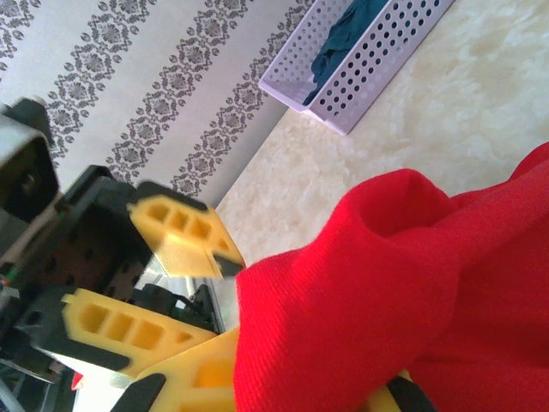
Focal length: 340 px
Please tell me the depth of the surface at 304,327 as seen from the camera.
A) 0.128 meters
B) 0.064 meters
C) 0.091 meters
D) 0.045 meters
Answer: B) 0.064 meters
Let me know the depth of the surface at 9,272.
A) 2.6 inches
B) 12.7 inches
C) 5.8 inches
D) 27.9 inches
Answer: C) 5.8 inches
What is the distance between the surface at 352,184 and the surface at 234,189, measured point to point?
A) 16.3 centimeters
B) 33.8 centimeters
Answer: B) 33.8 centimeters
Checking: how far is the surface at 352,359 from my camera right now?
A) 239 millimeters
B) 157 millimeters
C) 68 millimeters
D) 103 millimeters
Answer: C) 68 millimeters
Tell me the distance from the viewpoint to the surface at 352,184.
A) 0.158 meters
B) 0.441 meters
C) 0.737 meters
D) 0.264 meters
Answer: B) 0.441 meters
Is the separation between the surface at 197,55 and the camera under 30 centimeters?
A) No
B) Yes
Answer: A) No
